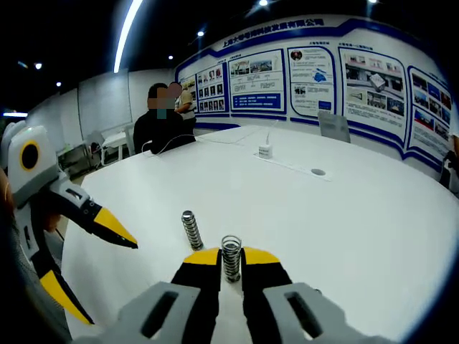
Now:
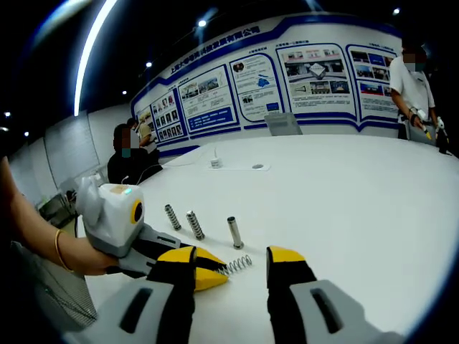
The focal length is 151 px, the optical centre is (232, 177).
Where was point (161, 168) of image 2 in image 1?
[193, 140]
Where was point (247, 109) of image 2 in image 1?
[298, 100]
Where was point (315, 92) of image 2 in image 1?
[371, 103]
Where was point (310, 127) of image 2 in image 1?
[357, 138]
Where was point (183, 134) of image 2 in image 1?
[224, 110]
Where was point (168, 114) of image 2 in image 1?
[213, 86]
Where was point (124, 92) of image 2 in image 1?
[170, 57]
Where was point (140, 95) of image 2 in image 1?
[186, 63]
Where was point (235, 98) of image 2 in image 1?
[287, 86]
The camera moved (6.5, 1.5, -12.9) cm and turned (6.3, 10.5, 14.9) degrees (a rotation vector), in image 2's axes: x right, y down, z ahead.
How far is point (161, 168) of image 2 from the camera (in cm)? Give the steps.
Match in image 1: (193, 140)
Lens distortion: too large to triangulate
Depth ≈ 82.5 cm
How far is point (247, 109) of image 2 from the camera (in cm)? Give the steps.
Match in image 1: (298, 100)
Lens distortion: too large to triangulate
Depth ≈ 216.4 cm
